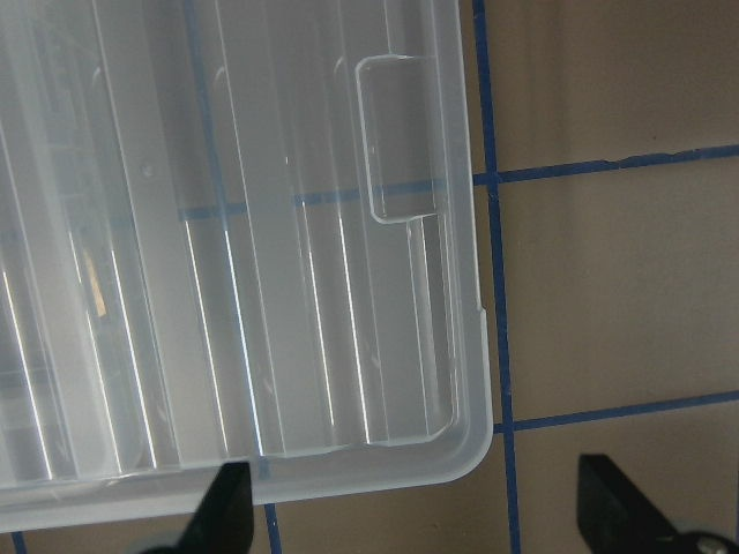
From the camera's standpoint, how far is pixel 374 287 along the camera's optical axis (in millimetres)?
484

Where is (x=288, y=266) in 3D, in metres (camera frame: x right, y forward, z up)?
(-0.074, 0.475, 0.010)

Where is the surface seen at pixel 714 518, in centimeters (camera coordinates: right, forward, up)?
(35.3, 54.9, -24.9)

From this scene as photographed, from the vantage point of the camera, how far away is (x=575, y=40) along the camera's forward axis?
455 mm

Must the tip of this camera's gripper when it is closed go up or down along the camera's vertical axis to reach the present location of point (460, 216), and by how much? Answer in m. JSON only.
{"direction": "up", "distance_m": 0.092}

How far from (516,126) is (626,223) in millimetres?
135

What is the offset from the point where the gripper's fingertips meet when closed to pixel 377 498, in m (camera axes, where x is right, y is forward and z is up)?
(-0.007, 0.363, -0.158)

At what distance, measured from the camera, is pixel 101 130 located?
443 millimetres

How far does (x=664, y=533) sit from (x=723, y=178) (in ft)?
1.562

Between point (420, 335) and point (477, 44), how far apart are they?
0.257 m

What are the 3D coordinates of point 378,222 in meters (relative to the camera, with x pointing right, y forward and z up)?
(0.005, 0.473, 0.048)

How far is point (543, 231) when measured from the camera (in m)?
0.483

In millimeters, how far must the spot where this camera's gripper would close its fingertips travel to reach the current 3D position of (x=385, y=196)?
335

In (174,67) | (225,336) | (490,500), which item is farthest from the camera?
(490,500)

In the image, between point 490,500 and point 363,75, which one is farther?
point 490,500

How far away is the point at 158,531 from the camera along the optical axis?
51.5cm

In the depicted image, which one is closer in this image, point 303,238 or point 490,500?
point 303,238

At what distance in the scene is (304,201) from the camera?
46.6 cm

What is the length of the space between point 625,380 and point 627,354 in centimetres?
2.6

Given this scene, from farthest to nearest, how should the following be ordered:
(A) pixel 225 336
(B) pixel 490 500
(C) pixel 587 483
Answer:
(B) pixel 490 500, (A) pixel 225 336, (C) pixel 587 483

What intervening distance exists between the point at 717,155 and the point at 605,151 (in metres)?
0.104

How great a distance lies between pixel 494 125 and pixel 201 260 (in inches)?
11.02

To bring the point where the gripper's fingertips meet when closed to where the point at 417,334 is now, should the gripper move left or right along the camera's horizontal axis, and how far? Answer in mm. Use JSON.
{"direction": "right", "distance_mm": 30}

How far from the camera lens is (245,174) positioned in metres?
0.459

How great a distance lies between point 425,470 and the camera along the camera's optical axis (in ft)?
1.041

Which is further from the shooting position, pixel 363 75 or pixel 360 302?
pixel 360 302

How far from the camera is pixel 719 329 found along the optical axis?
511 mm
